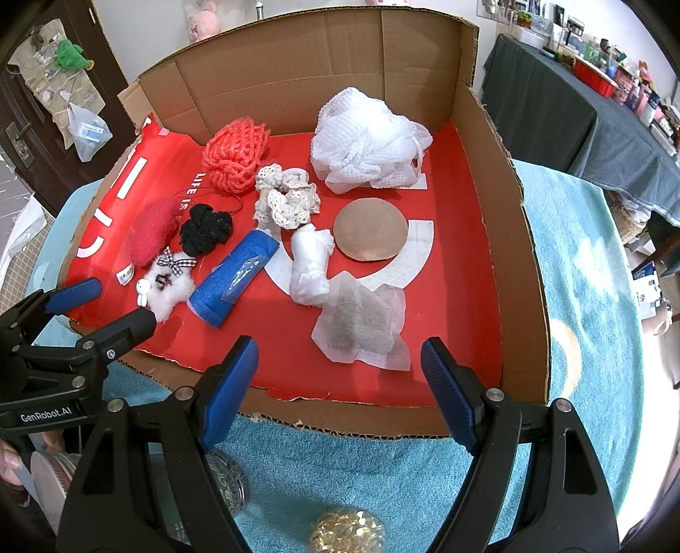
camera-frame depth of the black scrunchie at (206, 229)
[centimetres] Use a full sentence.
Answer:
From the lens, the black scrunchie at (206, 229) is about 17.7 cm away.
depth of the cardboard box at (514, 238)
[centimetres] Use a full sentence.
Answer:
From the lens, the cardboard box at (514, 238) is about 11.0 cm away.
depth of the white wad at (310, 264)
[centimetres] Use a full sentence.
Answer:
From the lens, the white wad at (310, 264) is about 15.9 cm away.
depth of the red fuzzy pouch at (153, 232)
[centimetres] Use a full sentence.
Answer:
From the lens, the red fuzzy pouch at (153, 232) is about 18.7 cm away.
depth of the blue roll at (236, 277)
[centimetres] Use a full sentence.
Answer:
From the lens, the blue roll at (236, 277) is about 16.8 cm away.
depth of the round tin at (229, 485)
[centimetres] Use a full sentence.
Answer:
From the lens, the round tin at (229, 485) is about 10.7 cm away.
